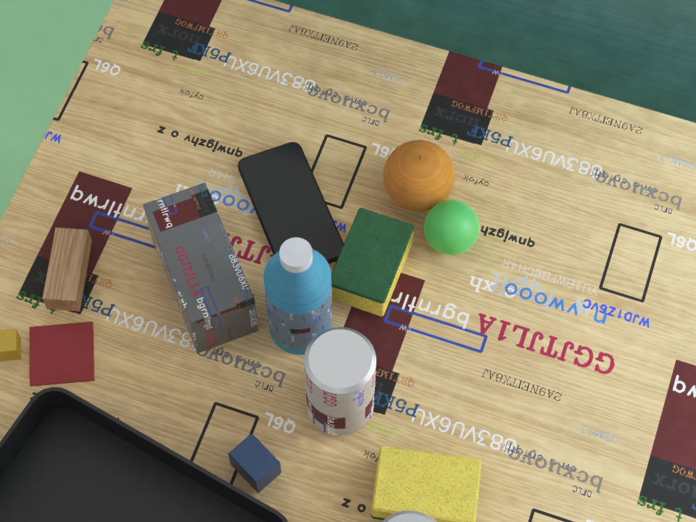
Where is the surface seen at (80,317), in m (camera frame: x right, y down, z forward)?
(-0.271, 0.057, 1.471)

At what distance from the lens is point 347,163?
1.551m

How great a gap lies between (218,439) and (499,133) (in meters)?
0.454

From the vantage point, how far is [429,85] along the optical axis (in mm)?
1595

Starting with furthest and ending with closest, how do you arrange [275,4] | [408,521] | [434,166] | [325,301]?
[275,4] > [434,166] > [325,301] > [408,521]

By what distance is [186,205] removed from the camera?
144.0 cm

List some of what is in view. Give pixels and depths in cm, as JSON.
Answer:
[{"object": "bottle", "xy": [297, 295], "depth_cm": 134.2}, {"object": "box", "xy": [201, 267], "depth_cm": 141.0}]

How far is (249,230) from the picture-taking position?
1.515 metres

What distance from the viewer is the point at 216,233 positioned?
1.427 m

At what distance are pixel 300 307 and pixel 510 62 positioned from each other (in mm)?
518

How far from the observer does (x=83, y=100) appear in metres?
1.585

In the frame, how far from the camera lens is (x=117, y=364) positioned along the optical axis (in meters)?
1.448

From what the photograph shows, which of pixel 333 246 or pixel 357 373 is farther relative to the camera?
pixel 333 246

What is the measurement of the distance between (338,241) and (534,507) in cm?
33.8

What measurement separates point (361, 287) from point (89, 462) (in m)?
0.315

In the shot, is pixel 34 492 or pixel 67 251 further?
pixel 67 251

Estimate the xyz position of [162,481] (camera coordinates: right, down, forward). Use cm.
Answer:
(-17.8, 21.1, 139.2)

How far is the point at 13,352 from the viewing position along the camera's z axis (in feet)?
4.703
